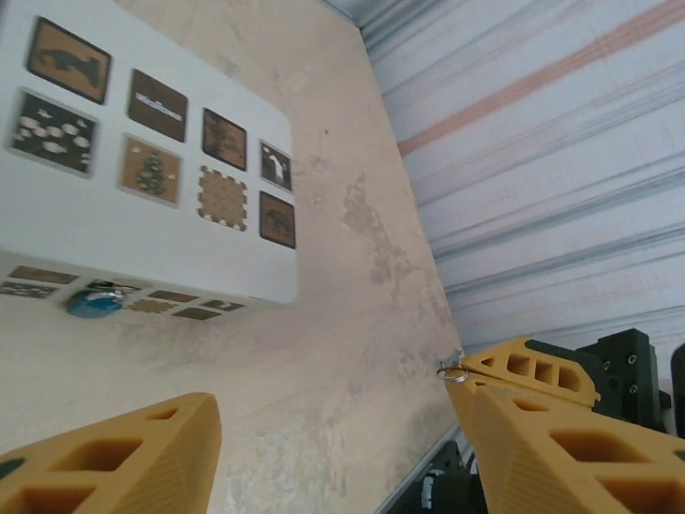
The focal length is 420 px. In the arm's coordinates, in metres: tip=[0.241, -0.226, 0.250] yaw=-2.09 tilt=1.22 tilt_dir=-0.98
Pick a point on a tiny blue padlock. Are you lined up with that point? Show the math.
Tiny blue padlock: at (87, 304)
Going straight down, the gripper lands at: (3, 459)
Gap right in the picture ≈ 0.003 m
Gap up in the picture ≈ 0.082 m
Picture right, in the arm's axes = (cos(yaw), sin(yaw)) = (cos(-2.09), sin(-2.09)) = (-0.496, -0.868)
Picture up, in the arm's axes = (-sin(yaw), cos(yaw)) = (0.868, -0.496)
Move = gap right · picture right + gap up · picture up = 0.003 · (-0.496, -0.868) + 0.082 · (0.868, -0.496) = (0.070, -0.043) m
New position = tip + move = (0.241, -0.226) + (0.070, -0.043) = (0.311, -0.269) m
Distance to move = √(0.070² + (-0.043)²) = 0.082 m
Lined up (within 0.02 m)? 0.082 ≥ 0.02, so no
